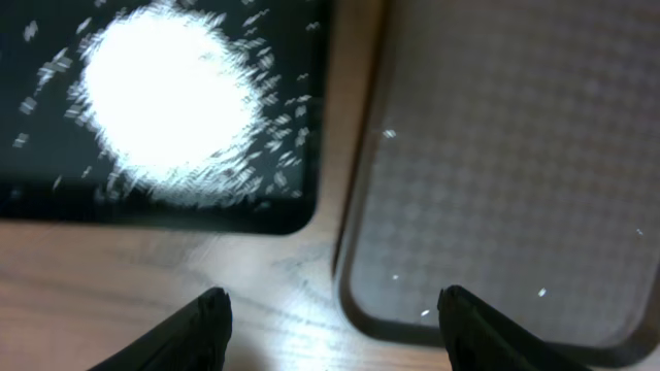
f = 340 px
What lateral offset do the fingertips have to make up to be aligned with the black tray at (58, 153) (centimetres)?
left 18.9

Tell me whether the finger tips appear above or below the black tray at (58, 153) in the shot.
below

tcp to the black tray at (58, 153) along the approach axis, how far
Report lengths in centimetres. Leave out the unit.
14.4

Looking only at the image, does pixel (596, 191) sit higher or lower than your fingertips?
higher

